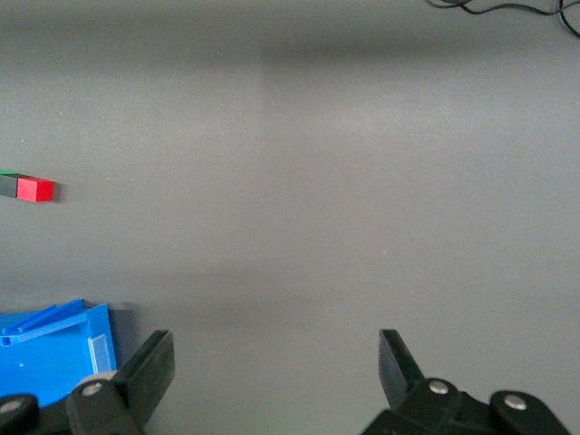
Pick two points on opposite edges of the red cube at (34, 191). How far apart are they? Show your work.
True size ≈ 3.9 cm
Opposite edges: (34, 201), (36, 179)
Apparent size = √((36 − 34)² + (201 − 179)²) = 22 px
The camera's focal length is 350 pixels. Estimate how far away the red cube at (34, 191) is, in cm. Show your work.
Distance = focal length × true size / apparent size = 350 × 3.9 / 22 = 62.0 cm
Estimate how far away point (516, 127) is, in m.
0.553
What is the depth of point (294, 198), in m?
0.595
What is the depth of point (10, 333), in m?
0.512
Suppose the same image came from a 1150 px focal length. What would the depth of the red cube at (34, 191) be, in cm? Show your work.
Distance = focal length × true size / apparent size = 1150 × 3.9 / 22 = 203.9 cm
